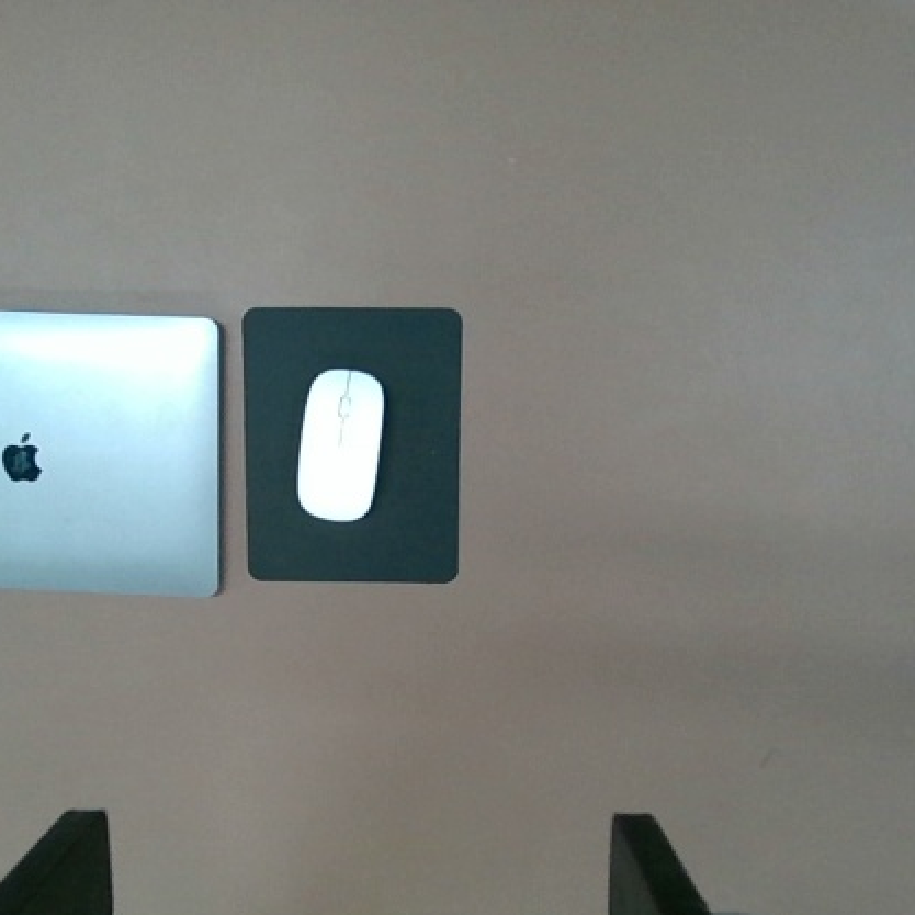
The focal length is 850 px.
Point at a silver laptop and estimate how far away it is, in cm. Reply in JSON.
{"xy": [14, 448], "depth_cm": 64.4}
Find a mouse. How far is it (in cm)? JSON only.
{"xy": [345, 407], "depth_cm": 62.9}
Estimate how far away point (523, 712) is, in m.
0.683
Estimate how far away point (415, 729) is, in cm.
68.6
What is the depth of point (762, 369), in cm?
63.7
